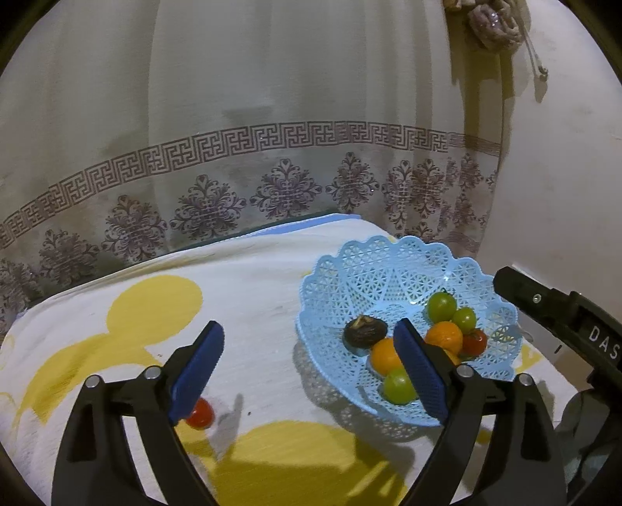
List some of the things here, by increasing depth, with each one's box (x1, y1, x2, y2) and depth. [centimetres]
1. green tomato: [383, 368, 418, 405]; 14.2 cm
2. red cherry tomato: [186, 398, 215, 430]; 14.3 cm
3. red cherry tomato: [462, 329, 487, 357]; 16.5 cm
4. orange fruit: [370, 337, 403, 376]; 17.0 cm
5. orange fruit: [424, 322, 463, 355]; 17.7 cm
6. green tomato: [451, 307, 477, 334]; 19.1 cm
7. green tomato: [426, 292, 457, 323]; 21.4 cm
8. blue plastic basket: [297, 236, 522, 426]; 26.8 cm

